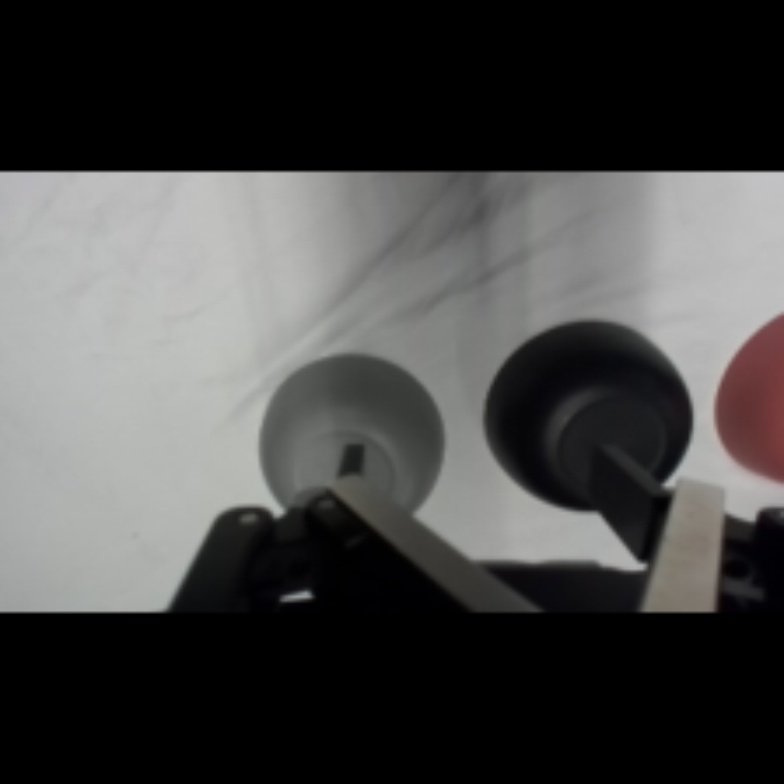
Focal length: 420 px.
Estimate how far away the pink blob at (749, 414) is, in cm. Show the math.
Actual size ≈ 12.1 cm
Edges: (749, 337), (749, 467)
Size in pixels = 467 - 337 = 130 px
Depth = focal length × actual size / size in pixels = 420 × 12.1 / 130 = 39.1 cm
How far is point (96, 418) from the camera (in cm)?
40.5
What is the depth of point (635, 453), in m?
0.334
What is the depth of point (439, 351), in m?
0.378
